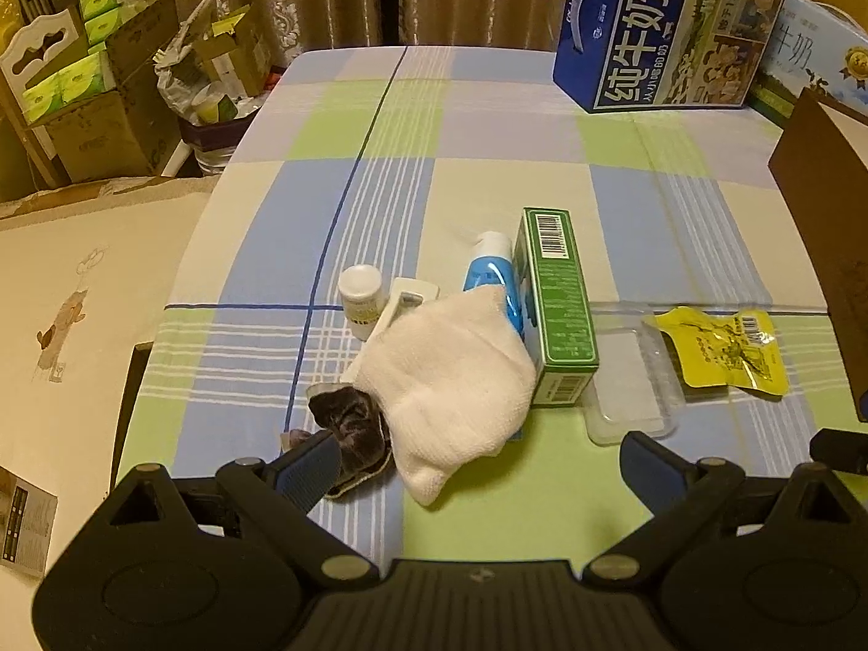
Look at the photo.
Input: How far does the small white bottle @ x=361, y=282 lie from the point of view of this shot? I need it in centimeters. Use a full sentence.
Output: The small white bottle @ x=361, y=282 sits 26.6 cm from the camera.
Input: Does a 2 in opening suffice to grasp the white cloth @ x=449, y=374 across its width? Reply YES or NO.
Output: NO
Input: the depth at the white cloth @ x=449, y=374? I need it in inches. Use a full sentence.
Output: Along the camera's viewing axis, the white cloth @ x=449, y=374 is 8.6 in out.
